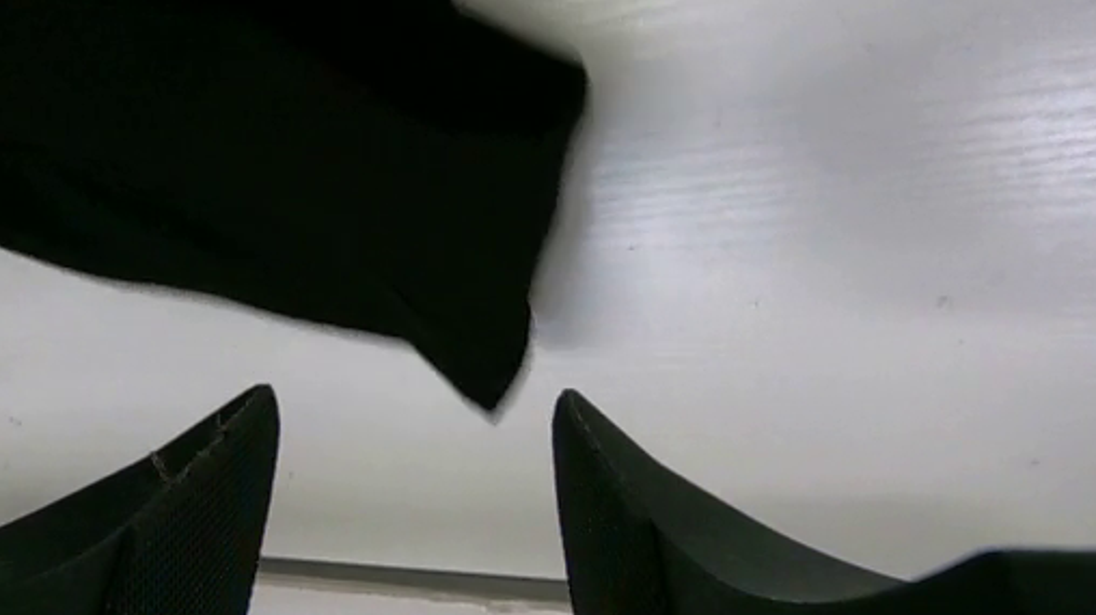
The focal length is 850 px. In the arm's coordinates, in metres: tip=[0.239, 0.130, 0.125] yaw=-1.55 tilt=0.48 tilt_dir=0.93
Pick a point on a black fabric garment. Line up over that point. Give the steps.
Black fabric garment: pixel (141, 33)
Spot straight below the gripper: (583, 157)
Offset right in the image: about -0.127 m
Offset up in the image: about 0.027 m
Image right, in the arm's axes = (cos(yaw), sin(yaw)) = (cos(-1.55), sin(-1.55)) = (0.021, -1.000)
Image up, in the arm's axes = (-sin(yaw), cos(yaw)) = (1.000, 0.021)
Move = offset right * image right + offset up * image up = -0.127 * (0.021, -1.000) + 0.027 * (1.000, 0.021) = (0.024, 0.128) m
Goal = tip + move = (0.239, 0.130) + (0.024, 0.128) = (0.263, 0.258) m
Distance to move = sqrt(0.024^2 + 0.128^2) = 0.130 m
Already lined up (within 0.02 m)? 0.130 >= 0.02, so no
